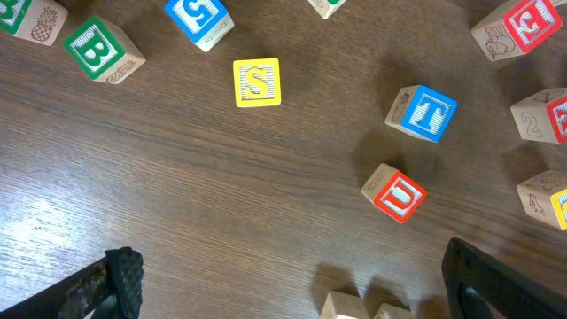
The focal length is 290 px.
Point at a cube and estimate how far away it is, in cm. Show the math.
Position in the image: (422, 111)
Edge pixels: (395, 100), (447, 126)
Apparent size = sqrt((447 - 395)^2 + (126 - 100)^2) = 58 px
Physical size ≈ 4.0 cm
Distance from the camera = focal length * physical size / apparent size = 290 * 4.0 / 58 = 20.0 cm
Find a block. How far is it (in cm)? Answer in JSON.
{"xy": [101, 48], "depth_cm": 18.5}
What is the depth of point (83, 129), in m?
0.23
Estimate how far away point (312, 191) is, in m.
0.24
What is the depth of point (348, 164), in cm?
23.3
